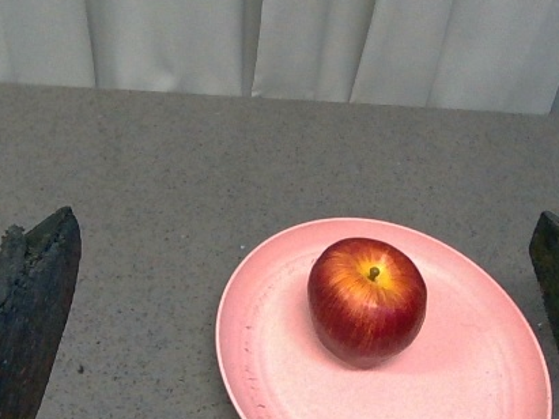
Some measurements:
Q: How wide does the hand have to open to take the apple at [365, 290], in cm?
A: Approx. 8.1cm
